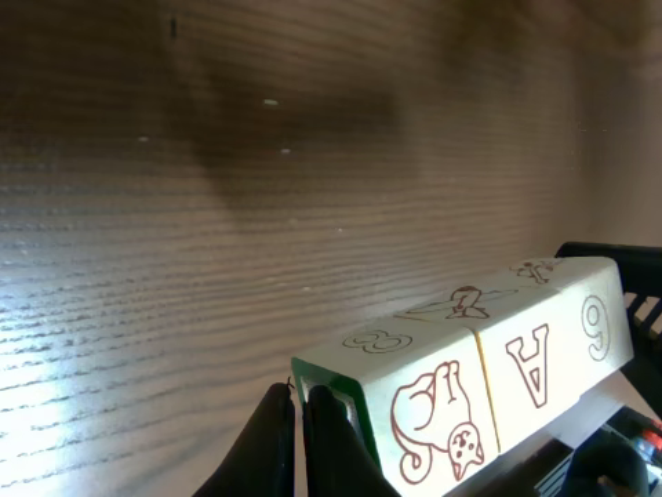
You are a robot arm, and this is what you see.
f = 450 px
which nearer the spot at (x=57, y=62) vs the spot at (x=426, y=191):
The spot at (x=57, y=62)
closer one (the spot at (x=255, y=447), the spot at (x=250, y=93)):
The spot at (x=255, y=447)
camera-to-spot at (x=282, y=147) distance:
154 mm
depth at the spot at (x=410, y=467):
84 mm
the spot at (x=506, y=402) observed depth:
99 mm
